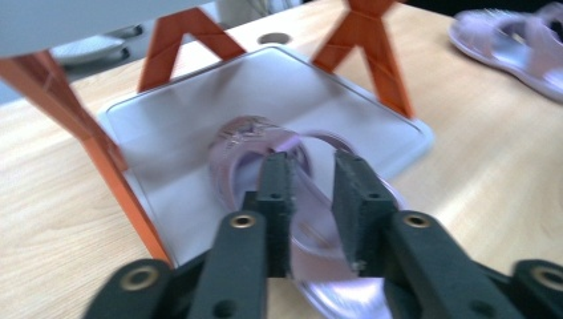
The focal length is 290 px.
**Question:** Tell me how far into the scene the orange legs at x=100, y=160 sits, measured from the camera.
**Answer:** About 15.9 centimeters

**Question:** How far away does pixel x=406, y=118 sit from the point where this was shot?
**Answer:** About 26.7 centimeters

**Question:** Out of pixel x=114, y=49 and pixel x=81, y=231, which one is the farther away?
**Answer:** Pixel x=114, y=49

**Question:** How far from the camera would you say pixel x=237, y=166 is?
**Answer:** About 14.5 centimeters

